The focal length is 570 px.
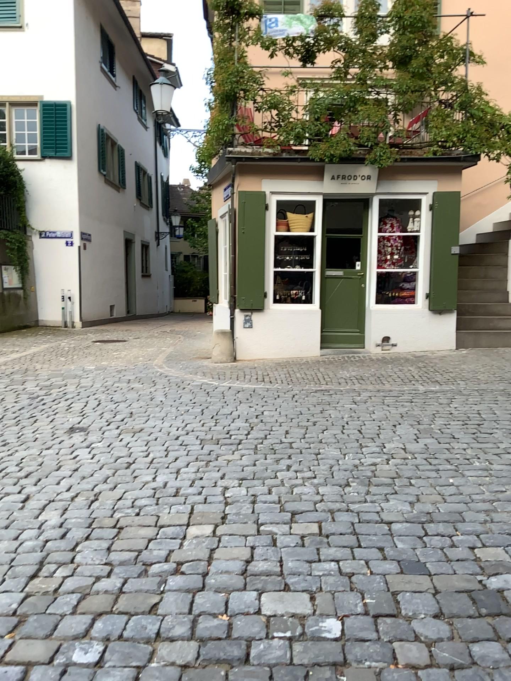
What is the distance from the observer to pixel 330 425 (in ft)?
15.7

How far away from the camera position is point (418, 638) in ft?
6.77

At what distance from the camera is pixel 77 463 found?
3.99m

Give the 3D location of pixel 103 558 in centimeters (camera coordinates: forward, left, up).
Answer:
(267, 72, -104)

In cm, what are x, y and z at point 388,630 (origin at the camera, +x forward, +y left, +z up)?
(211, -49, -109)

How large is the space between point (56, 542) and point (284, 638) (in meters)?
1.36

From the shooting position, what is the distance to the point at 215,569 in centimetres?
255

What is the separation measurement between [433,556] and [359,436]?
6.12 feet

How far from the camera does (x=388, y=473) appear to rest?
144 inches

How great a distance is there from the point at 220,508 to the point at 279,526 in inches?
16.0

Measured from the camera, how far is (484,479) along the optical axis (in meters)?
3.53

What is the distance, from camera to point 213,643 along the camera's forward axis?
6.74ft

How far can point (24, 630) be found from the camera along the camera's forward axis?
7.08ft

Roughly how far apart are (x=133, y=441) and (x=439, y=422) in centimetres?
254

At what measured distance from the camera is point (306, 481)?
3.56 metres

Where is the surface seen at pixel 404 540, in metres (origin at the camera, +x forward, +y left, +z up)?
(2.79, -0.73, -0.99)
